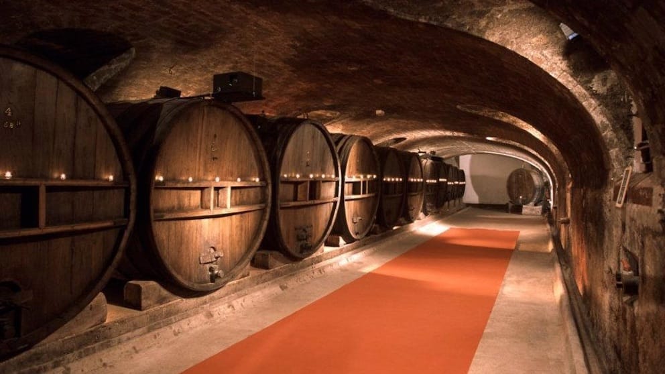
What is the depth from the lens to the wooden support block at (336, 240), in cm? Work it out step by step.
Edges: (326, 240), (346, 243)
Actual size parallel to the image plane: about 29.8 cm
Size in the image = sqrt((346 - 326)^2 + (243 - 240)^2) = 20 px
Focal length: about 460 px
Distance = focal length * actual size / size in the image = 460 * 29.8 / 20 = 685.4 cm
